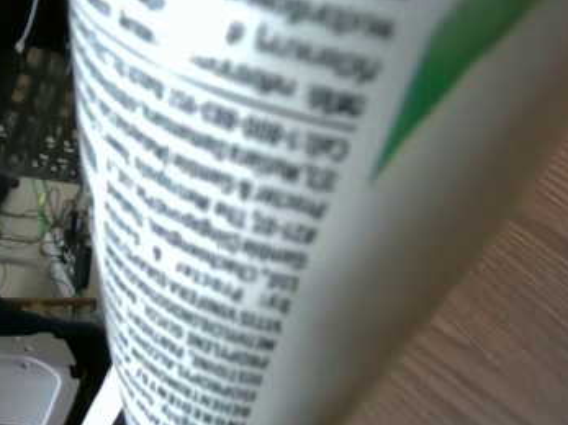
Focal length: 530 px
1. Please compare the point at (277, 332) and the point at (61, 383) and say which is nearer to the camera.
point at (277, 332)
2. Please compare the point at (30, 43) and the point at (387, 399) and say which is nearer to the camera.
point at (30, 43)
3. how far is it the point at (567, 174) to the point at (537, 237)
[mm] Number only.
45
